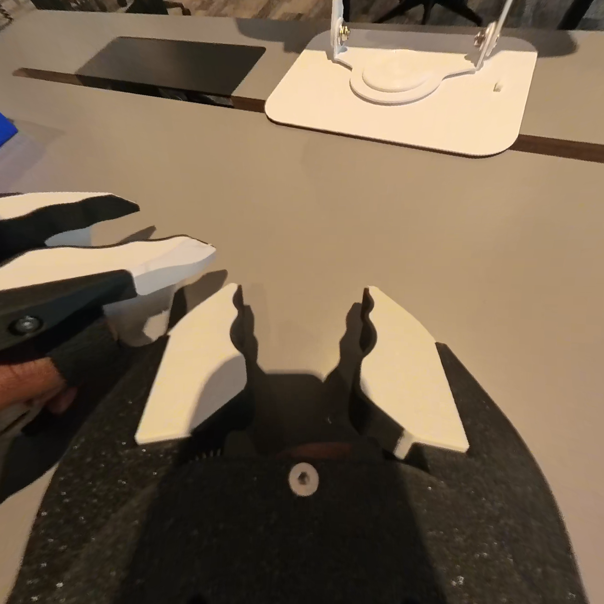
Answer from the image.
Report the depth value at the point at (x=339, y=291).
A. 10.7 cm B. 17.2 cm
B.
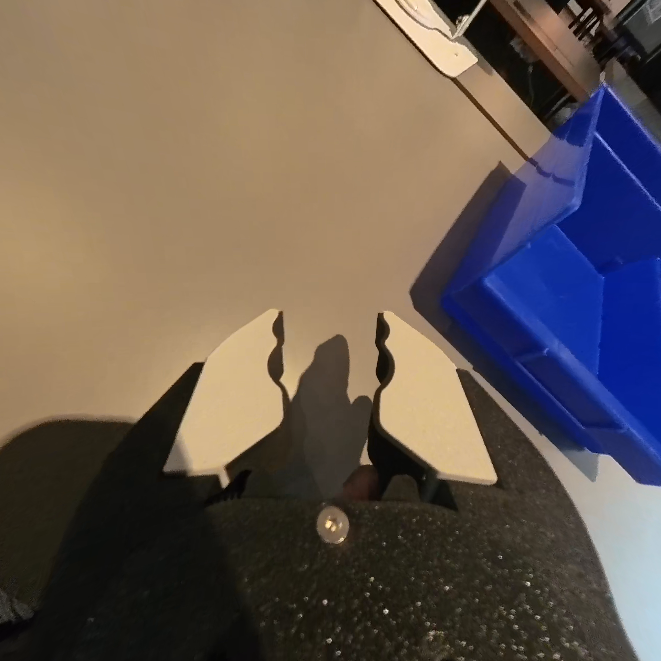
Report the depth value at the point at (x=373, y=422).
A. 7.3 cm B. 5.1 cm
A.
